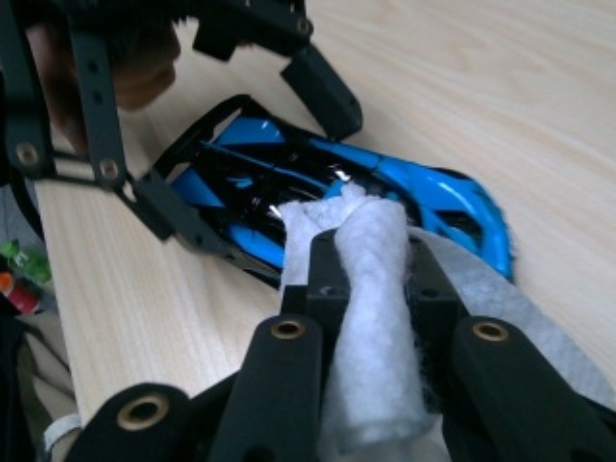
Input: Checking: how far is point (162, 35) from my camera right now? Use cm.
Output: Maybe 17.7 cm.
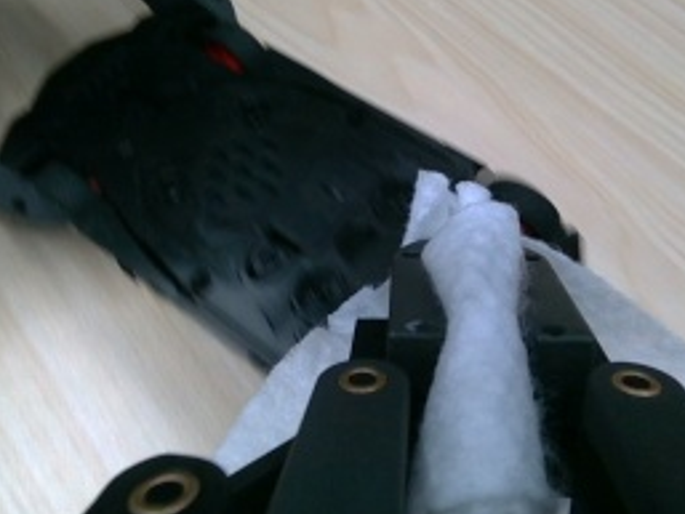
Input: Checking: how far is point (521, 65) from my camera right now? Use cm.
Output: Maybe 20.5 cm.
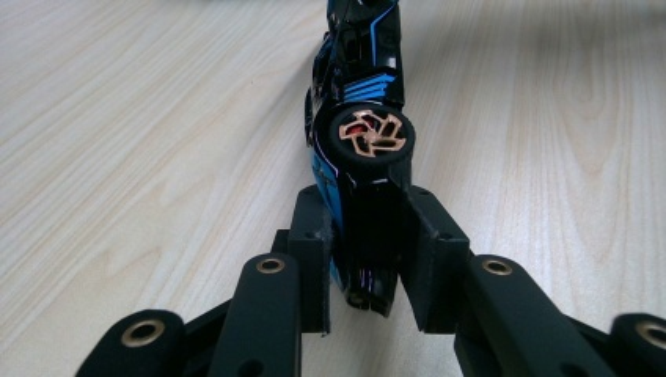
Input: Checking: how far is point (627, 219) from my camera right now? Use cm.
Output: Maybe 13.7 cm.
